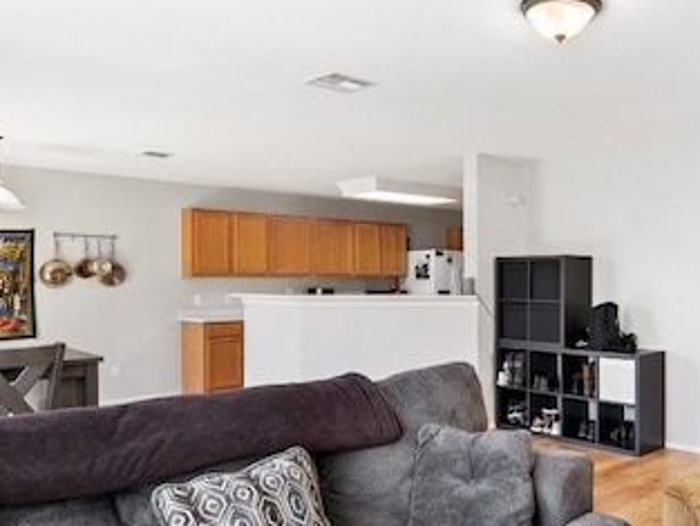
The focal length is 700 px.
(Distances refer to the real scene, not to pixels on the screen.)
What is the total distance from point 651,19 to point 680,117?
1856 millimetres

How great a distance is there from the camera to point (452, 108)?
4.26 m

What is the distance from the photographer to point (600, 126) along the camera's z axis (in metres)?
4.56

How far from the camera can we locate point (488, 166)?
5801 millimetres

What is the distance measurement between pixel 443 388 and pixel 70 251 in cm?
558

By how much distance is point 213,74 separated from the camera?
150 inches

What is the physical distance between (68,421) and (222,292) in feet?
20.4

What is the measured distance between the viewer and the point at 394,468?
2.37m

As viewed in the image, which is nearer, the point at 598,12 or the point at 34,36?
the point at 598,12

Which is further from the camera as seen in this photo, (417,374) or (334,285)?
(334,285)

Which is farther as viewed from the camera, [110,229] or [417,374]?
[110,229]

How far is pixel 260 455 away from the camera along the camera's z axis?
2181 mm

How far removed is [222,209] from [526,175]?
11.8 ft

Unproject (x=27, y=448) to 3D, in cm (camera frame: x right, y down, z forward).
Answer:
(-77, 47, 194)

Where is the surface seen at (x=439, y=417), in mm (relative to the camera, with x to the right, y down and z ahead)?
(339, 572, 2561)

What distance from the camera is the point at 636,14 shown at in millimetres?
2600

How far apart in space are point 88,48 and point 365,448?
2.28 metres

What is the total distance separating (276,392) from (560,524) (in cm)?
104

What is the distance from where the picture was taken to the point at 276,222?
328 inches

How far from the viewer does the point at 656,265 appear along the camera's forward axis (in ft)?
16.7

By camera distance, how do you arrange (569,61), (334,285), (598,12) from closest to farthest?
(598,12) → (569,61) → (334,285)

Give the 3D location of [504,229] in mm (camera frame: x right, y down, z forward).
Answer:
(1359, -293, 5958)

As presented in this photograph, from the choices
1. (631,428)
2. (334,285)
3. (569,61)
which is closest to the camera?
(569,61)
